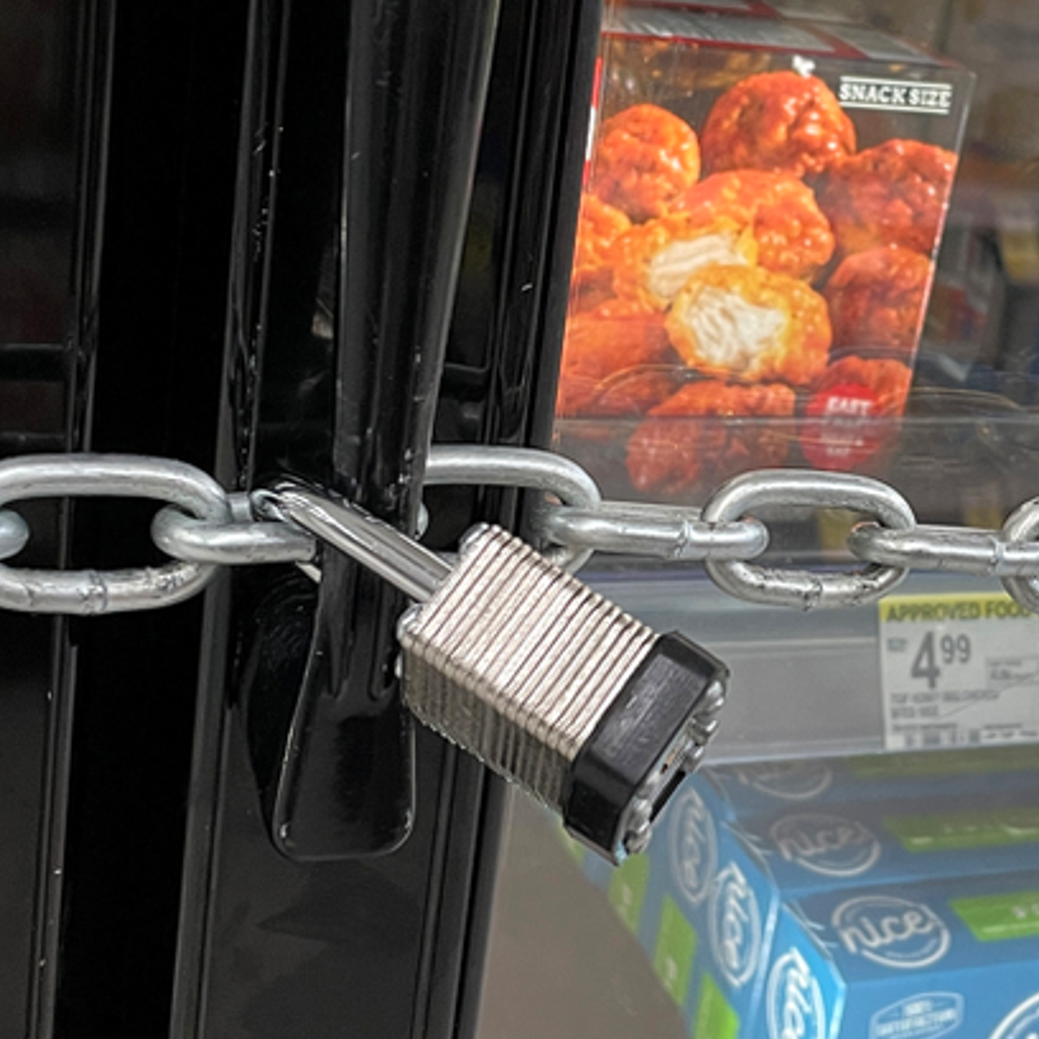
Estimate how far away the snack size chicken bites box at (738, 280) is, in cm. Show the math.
Edge pixels: (679, 10), (679, 495)
Physical size ~ 23.2 cm
Size in pixels = 495 - 10 = 485 px
Focal length ~ 2160 px
Distance from the camera = focal length * physical size / size in pixels = 2160 * 23.2 / 485 = 103.3 cm
